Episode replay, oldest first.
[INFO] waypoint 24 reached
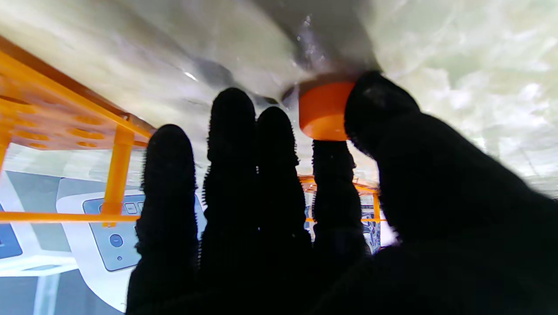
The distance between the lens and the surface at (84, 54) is 7.9 cm.
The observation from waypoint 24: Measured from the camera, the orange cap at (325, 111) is 9.5 cm away.
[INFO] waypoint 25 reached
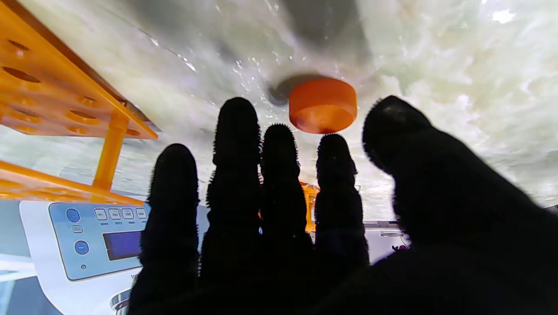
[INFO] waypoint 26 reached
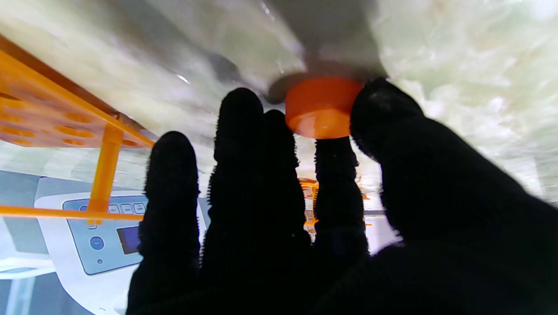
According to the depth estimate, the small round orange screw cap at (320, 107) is 9.1 cm from the camera.
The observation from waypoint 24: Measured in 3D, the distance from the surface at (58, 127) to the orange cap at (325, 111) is 13.5 cm.
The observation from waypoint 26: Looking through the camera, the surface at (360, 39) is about 7.2 cm away.
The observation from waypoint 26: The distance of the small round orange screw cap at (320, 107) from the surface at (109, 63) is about 7.8 cm.
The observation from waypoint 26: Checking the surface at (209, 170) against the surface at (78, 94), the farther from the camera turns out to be the surface at (209, 170).
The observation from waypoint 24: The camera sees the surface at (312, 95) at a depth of 9.9 cm.
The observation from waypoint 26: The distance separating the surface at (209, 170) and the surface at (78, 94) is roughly 16.4 cm.
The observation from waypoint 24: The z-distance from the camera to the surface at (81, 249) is 47.2 cm.
